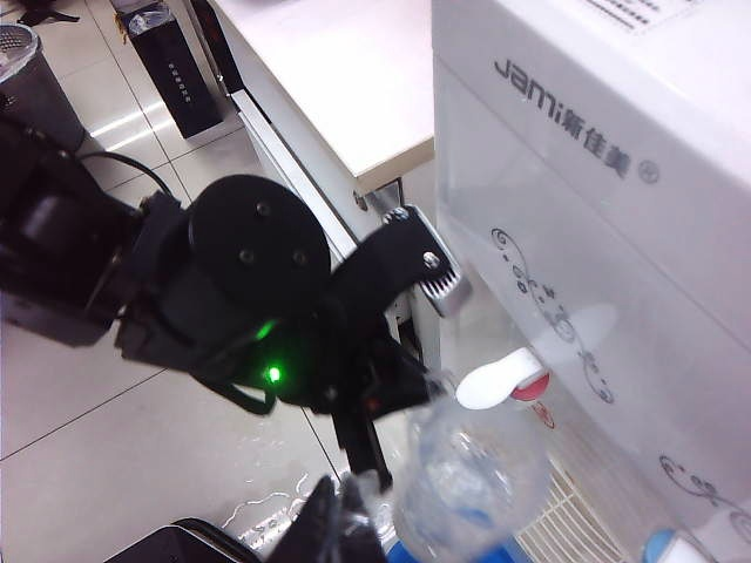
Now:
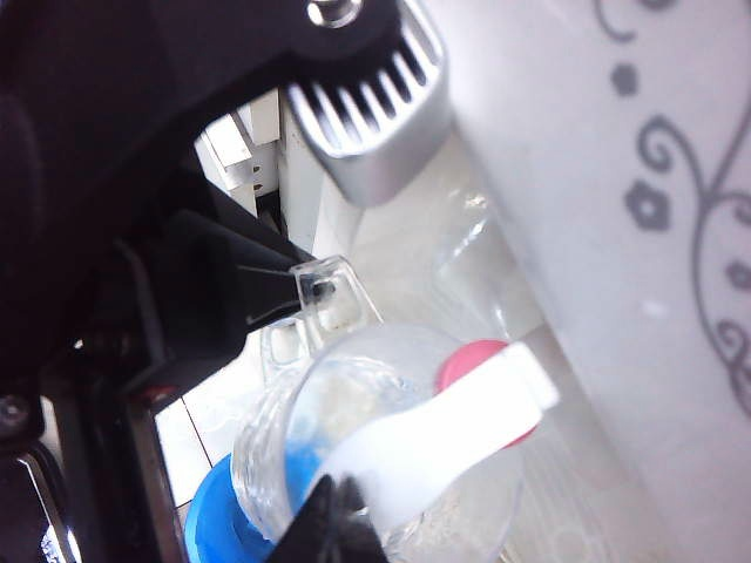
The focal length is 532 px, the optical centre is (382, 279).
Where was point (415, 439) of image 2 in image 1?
[498, 386]
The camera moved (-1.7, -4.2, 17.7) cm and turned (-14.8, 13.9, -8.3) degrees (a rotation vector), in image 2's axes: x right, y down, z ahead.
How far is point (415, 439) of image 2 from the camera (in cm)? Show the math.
In image 1: (498, 386)
Lens distortion: small
With the camera's turn undone = (498, 386) rotated by (14.8, -13.9, 8.3) degrees = (360, 252)
Parallax in y = 252 - 439 = -187 px
Pixels from centre = 252 - 279 = -27 px
Depth = (focal length · move down - pixels from centre · move ahead) / parallax = (532 · (-4.2) - (-27) · 17.7) / (-187) = (-2234.4 - (-477.9)) / (-187) = -1756.5 / (-187) = 9.4 cm
